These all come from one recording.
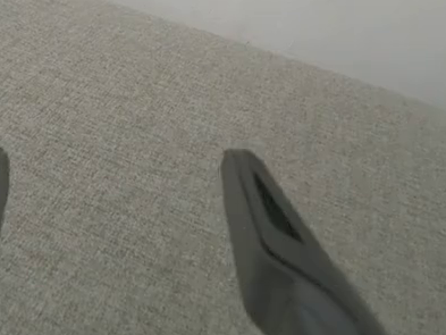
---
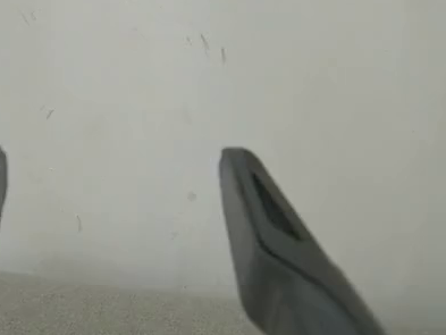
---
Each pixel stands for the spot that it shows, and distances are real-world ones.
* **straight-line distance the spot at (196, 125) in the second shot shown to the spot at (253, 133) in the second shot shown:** 53 mm
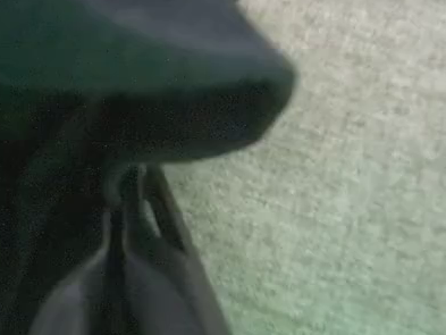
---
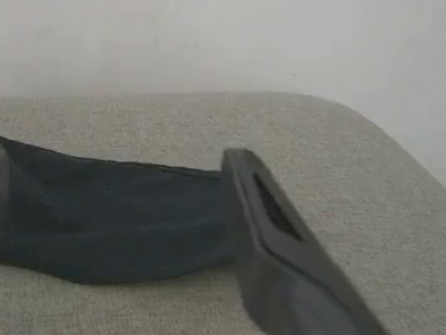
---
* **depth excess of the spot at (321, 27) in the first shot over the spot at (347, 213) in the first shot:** 179 mm
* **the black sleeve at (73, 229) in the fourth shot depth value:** 290 mm
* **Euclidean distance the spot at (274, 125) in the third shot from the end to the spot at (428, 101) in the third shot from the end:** 129 mm
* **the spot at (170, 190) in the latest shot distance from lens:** 330 mm
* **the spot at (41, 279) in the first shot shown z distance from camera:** 166 mm
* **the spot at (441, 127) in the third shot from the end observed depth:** 519 mm
